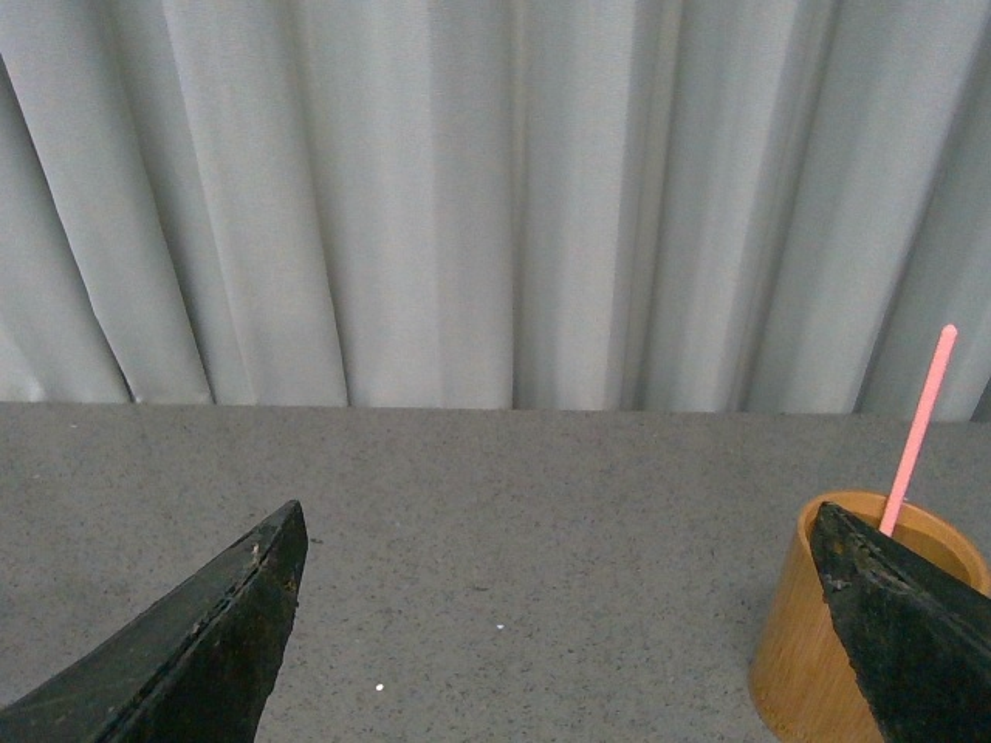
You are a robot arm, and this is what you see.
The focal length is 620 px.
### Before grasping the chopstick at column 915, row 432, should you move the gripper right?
yes

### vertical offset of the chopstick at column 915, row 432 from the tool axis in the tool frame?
down: 4.5 inches

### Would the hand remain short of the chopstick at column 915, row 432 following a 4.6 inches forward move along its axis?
yes

